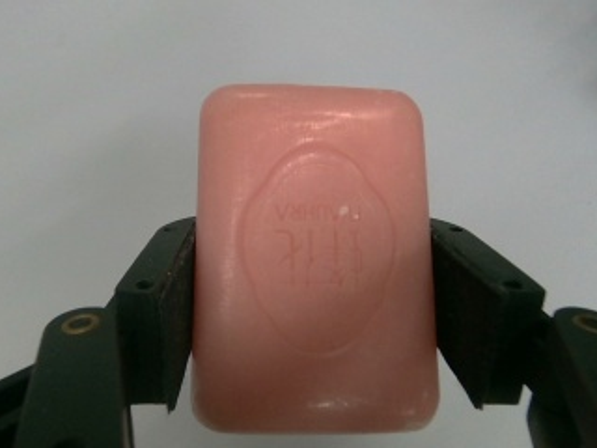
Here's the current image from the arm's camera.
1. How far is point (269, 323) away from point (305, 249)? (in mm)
16 mm
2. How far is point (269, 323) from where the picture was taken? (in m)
0.08 m
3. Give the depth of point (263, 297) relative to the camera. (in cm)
8 cm
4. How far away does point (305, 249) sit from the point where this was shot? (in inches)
3 in
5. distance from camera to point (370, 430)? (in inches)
3 in
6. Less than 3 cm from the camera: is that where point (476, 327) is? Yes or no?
no
